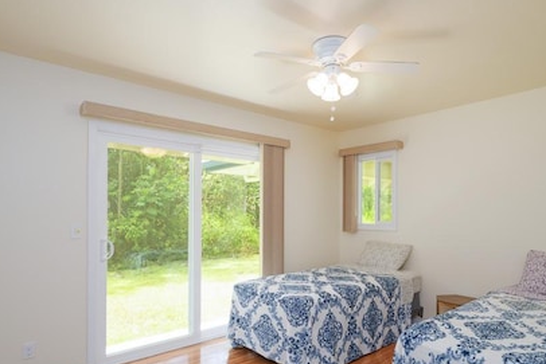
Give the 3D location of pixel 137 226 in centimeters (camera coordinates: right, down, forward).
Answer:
(-123, 42, 338)

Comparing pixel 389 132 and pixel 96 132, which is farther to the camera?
pixel 389 132

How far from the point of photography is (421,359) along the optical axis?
1917mm

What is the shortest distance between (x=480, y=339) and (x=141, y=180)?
295 centimetres

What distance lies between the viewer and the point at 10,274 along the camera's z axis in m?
2.72

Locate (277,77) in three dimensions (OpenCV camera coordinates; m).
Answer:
(0.05, -0.87, 3.13)

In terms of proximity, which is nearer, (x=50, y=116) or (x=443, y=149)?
(x=50, y=116)

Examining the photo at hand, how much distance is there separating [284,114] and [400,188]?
5.33 ft

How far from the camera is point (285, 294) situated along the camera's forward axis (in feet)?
9.58

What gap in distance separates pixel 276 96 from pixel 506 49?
1932mm

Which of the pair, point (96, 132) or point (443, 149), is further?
point (443, 149)

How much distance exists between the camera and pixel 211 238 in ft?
12.6

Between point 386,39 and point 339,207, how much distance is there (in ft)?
9.28

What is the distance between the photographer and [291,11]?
213cm

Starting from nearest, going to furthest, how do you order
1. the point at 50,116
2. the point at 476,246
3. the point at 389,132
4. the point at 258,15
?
the point at 258,15, the point at 50,116, the point at 476,246, the point at 389,132

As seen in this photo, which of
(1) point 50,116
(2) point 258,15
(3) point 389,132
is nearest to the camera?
(2) point 258,15

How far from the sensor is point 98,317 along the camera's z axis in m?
3.07

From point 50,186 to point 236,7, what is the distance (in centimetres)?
199

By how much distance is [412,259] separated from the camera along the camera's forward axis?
4.04 meters

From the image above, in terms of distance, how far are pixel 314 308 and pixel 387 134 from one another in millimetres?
2531

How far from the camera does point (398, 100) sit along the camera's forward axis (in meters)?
3.62

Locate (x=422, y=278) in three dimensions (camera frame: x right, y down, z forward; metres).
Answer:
(1.71, 1.10, 3.90)

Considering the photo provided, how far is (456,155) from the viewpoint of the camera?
376 cm
